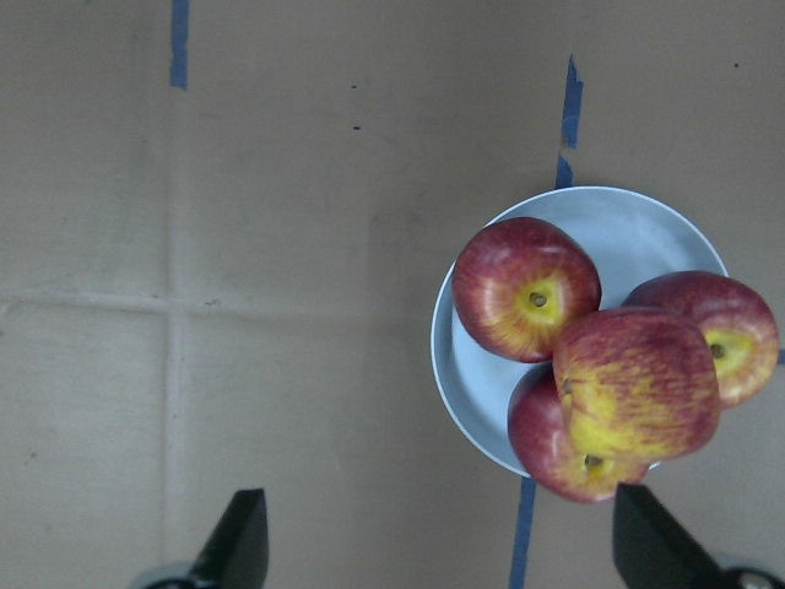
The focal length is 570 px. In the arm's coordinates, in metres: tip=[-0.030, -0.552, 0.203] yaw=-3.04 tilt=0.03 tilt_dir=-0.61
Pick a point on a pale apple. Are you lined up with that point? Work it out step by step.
Pale apple: pixel (633, 367)
Where the gripper would land: (421, 362)
Gap right in the image: about 0.087 m
Gap up in the image: about 0.019 m
Image right, in the arm's axes = (cos(yaw), sin(yaw)) = (cos(-3.04), sin(-3.04)) = (-0.995, -0.101)
Image up, in the arm's axes = (-sin(yaw), cos(yaw)) = (0.101, -0.995)
Move = gap right * image right + gap up * image up = 0.087 * (-0.995, -0.101) + 0.019 * (0.101, -0.995) = (-0.085, -0.028) m
Target = tip + move = (-0.030, -0.552) + (-0.085, -0.028) = (-0.115, -0.580) m
Distance to move = sqrt((-0.085)^2 + (-0.028)^2) = 0.089 m
Lined up (within 0.02 m)? 0.089 >= 0.02, so no
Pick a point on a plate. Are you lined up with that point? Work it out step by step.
Plate: pixel (635, 239)
Where the gripper would land: (421, 362)
Gap right in the image: about 0.132 m
Gap up in the image: about 0.074 m
Image right, in the arm's axes = (cos(yaw), sin(yaw)) = (cos(-3.04), sin(-3.04)) = (-0.995, -0.101)
Image up, in the arm's axes = (-sin(yaw), cos(yaw)) = (0.101, -0.995)
Move = gap right * image right + gap up * image up = 0.132 * (-0.995, -0.101) + 0.074 * (0.101, -0.995) = (-0.124, -0.087) m
Target = tip + move = (-0.030, -0.552) + (-0.124, -0.087) = (-0.154, -0.639) m
Distance to move = sqrt((-0.124)^2 + (-0.087)^2) = 0.151 m
Lined up (within 0.02 m)? 0.151 >= 0.02, so no
